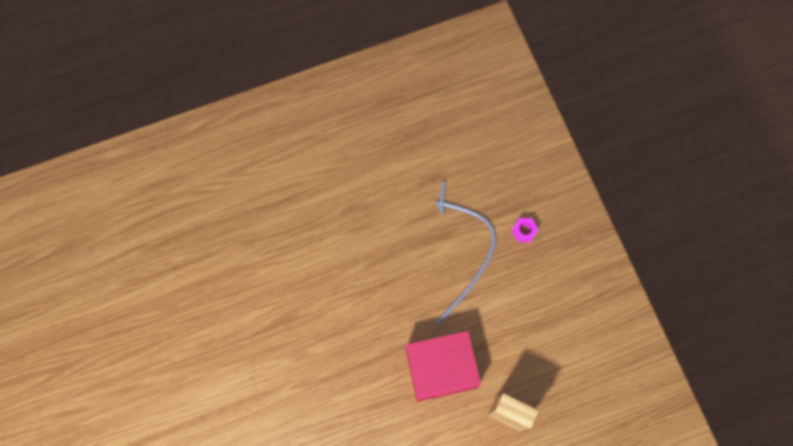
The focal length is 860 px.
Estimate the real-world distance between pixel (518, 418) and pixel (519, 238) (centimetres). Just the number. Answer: 22.6
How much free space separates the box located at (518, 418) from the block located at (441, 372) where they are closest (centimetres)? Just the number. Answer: 2.3
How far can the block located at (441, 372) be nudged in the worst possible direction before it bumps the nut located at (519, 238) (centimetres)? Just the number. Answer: 13.4
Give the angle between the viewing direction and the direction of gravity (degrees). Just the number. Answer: 16
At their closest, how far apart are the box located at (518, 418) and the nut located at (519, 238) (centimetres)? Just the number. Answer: 19.0
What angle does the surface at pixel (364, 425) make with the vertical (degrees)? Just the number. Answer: 90
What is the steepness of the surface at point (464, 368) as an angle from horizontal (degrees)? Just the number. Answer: 0
